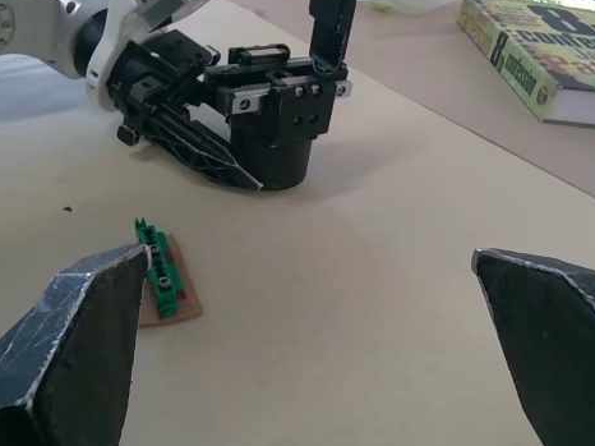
closest to cam between the point at (361, 68) and the point at (533, 372)?
The point at (533, 372)
From where the camera is, is the point at (425, 40) the more distant one compared to the point at (589, 341)? Answer yes or no.
Yes
does the point at (548, 180) exceed 20cm in distance from the camera
Answer yes or no.
Yes
Tell me how far into the scene the point at (252, 97) sits, measured from the camera. I need it in centimeters.
~24.3cm
how far away is the point at (247, 298) from the camera in this shot
I need it in centimeters.
~22.7cm
Distance from the point at (247, 298) to the point at (548, 180)? I need it in centimeters.
~23.7cm
